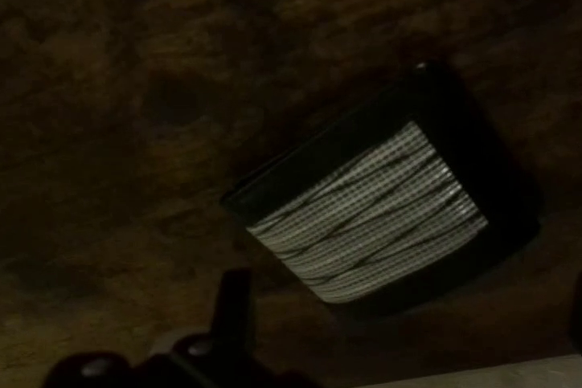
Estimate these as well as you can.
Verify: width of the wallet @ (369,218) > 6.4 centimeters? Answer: Yes.
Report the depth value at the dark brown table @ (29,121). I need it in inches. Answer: 10.7 inches.
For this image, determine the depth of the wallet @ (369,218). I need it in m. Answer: 0.248 meters.
